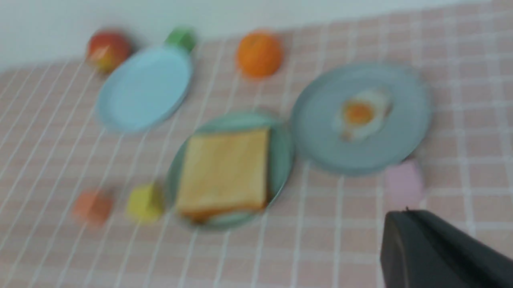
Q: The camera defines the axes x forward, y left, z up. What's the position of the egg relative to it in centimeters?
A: 50.7, -13.7, 5.2
